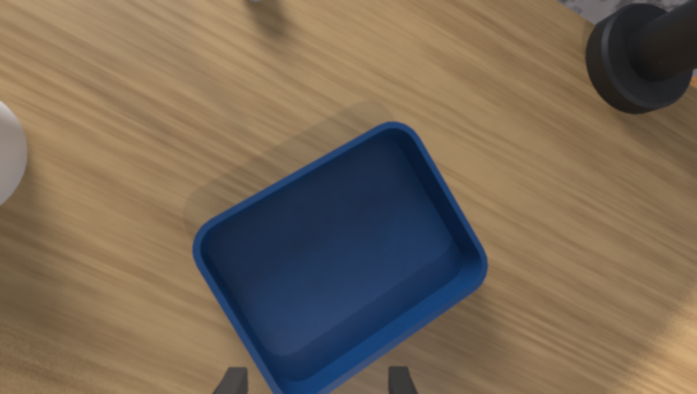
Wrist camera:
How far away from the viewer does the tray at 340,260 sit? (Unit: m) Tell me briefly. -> Its depth is about 0.288 m.
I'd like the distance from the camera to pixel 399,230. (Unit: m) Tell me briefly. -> Depth: 0.298 m.
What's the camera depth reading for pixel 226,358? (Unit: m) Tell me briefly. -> 0.271 m, roughly.
